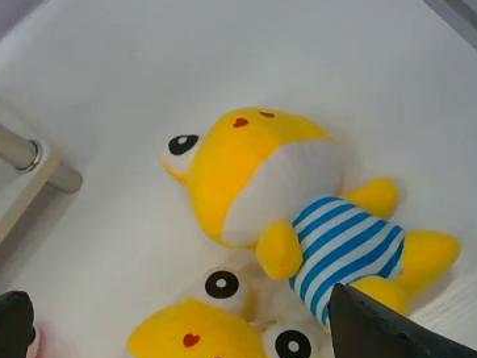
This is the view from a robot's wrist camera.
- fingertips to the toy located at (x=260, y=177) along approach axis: 6.2 inches
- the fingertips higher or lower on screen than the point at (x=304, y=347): higher
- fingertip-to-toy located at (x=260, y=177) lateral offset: 1.8 inches right
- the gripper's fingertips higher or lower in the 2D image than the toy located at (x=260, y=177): lower
